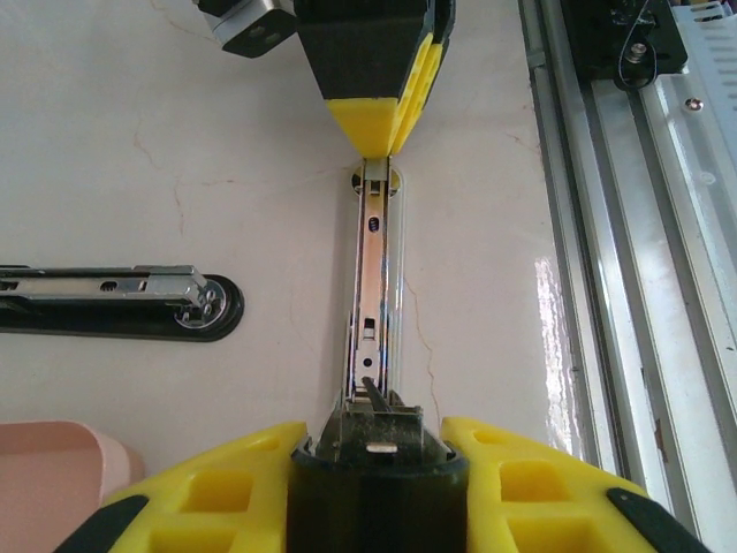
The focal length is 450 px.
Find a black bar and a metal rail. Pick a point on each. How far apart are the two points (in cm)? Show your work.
Black bar: pixel (116, 302), depth ≈ 22.8 cm
Metal rail: pixel (374, 289), depth ≈ 21.6 cm
Gap in the image plane ≈ 13.1 cm
Depth gap = 22.8 - 21.6 = 1.2 cm
Distance = sqrt(gap in the image plane^2 + depth gap^2) = sqrt(13.1^2 + 1.2^2) = 13.2 cm
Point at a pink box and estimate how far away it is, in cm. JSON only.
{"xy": [46, 467], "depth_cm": 21.4}
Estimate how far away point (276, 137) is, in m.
0.296
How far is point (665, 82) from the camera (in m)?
0.300
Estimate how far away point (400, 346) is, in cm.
23.3
